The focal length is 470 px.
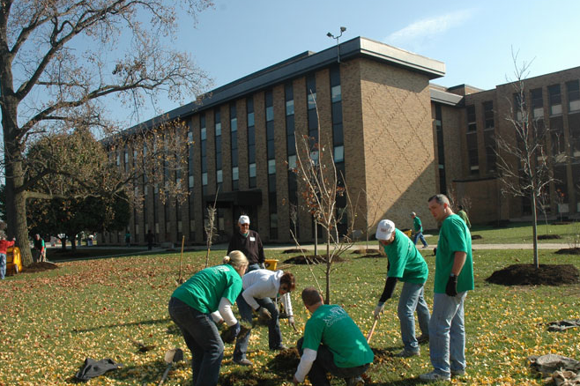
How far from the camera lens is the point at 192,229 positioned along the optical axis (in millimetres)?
45468

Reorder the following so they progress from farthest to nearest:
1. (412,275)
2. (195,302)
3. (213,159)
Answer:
(213,159) → (412,275) → (195,302)

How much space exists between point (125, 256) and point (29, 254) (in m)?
8.86

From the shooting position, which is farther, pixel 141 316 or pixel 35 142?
pixel 35 142

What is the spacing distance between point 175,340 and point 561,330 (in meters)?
5.57

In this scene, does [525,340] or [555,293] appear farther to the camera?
[555,293]

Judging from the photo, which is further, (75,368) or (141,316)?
(141,316)

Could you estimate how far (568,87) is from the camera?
41.3m

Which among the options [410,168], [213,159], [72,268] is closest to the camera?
[72,268]

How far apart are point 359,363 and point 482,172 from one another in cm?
4436

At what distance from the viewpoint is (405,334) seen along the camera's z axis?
560 cm

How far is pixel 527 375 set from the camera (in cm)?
479

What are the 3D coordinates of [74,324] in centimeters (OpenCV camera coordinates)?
(-416, 254, 908)

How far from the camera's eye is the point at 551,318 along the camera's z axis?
23.5 ft

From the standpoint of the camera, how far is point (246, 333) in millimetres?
5649

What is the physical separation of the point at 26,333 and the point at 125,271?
10.4 metres

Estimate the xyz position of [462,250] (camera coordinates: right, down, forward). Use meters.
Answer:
(1.67, 0.56, 4.52)

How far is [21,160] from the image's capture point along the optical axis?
779 inches

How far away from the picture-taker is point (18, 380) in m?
5.94

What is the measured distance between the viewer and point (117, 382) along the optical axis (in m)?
5.53

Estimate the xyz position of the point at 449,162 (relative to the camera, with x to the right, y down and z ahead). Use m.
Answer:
(14.19, -2.71, 41.79)

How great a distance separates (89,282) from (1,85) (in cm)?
1098

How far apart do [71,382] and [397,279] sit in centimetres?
412
